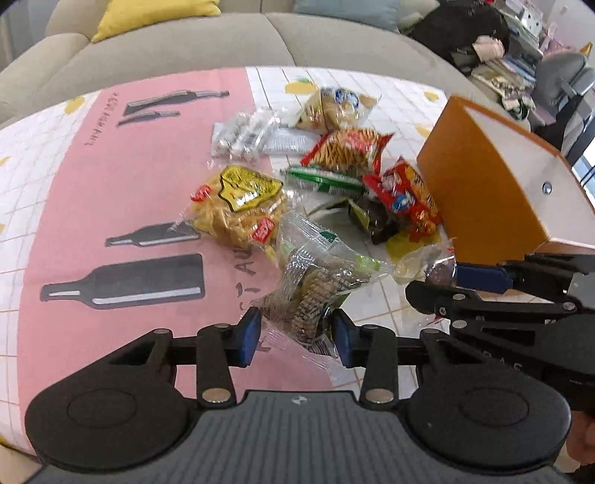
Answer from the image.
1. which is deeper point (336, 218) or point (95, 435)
Point (336, 218), it's more distant.
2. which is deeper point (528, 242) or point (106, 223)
Point (106, 223), it's more distant.
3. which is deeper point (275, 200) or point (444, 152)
Point (444, 152), it's more distant.
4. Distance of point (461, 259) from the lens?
About 0.259 m from the camera.
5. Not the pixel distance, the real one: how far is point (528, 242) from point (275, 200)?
I get 0.222 m.
